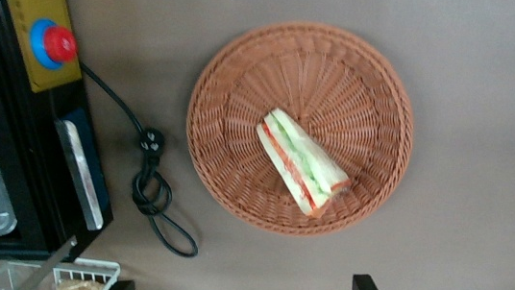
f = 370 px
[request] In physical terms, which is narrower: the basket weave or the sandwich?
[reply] The sandwich.
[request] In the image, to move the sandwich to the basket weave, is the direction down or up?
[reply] Up.
